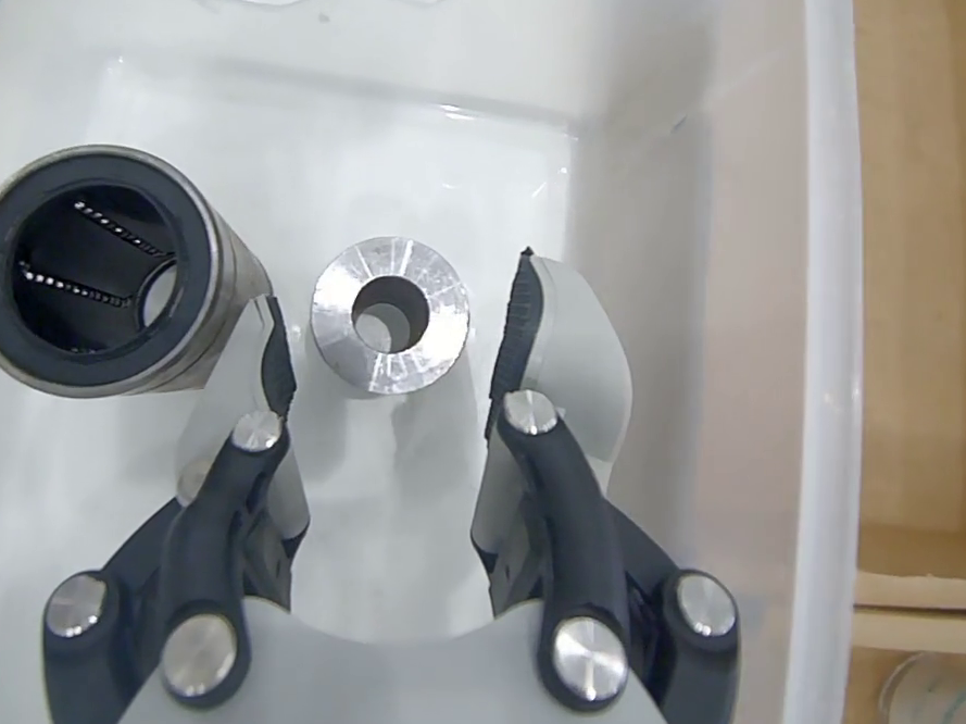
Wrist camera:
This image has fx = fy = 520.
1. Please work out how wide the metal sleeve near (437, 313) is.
That'd be about 3.8 cm.
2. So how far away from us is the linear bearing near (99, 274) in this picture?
I'd estimate 13.7 cm.
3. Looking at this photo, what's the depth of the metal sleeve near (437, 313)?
Its depth is about 12.6 cm.
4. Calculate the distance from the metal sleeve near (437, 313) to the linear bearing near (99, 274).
Around 9.1 cm, point to point.
